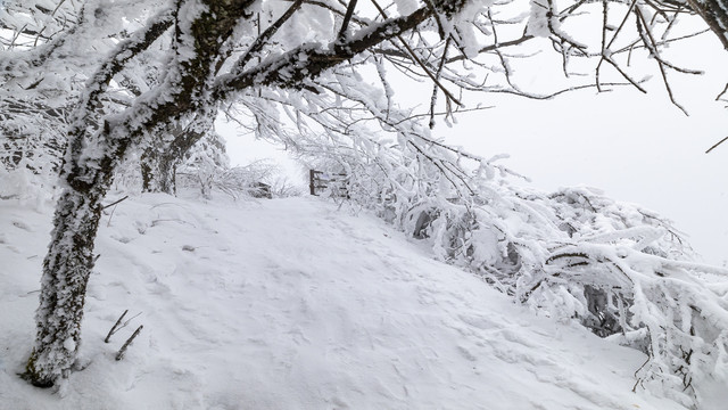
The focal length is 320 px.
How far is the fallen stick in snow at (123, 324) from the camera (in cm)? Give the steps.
Edge pixels: (105, 343), (140, 312)
Real span ≈ 29.1 cm
Span in pixels = √((140 − 105)² + (343 − 312)²) = 47 px
Distance = focal length × real span / span in pixels = 320 × 29.1 / 47 = 198.1 cm
